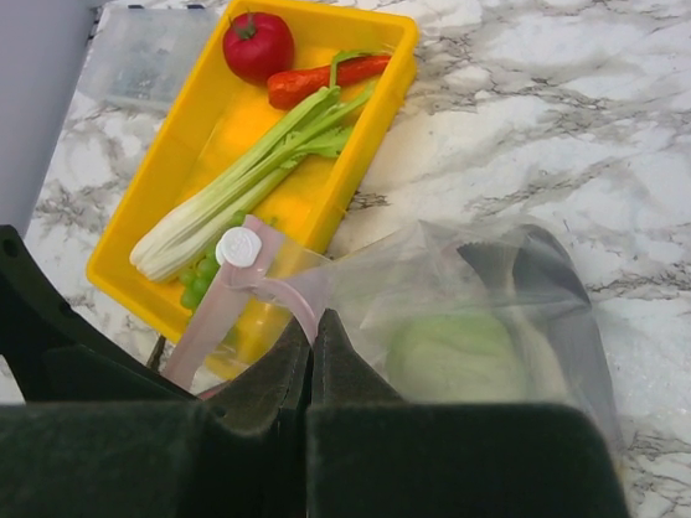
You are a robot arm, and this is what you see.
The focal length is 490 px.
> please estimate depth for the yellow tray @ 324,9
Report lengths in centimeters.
49.6 cm from the camera.
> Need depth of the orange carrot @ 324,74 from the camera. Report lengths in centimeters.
51.2 cm, roughly.
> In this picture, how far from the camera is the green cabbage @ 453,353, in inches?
Around 14.1 in.
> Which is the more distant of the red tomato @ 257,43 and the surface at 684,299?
The farther one is the red tomato @ 257,43.
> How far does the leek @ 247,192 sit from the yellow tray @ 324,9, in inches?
Around 8.1 in, point to point.
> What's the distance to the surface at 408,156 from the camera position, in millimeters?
483 mm.
